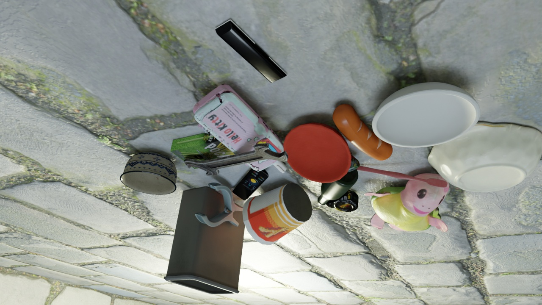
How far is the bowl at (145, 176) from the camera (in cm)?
82.6
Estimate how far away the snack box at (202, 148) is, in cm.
75.6
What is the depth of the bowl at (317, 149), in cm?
68.1
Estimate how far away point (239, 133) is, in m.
0.64
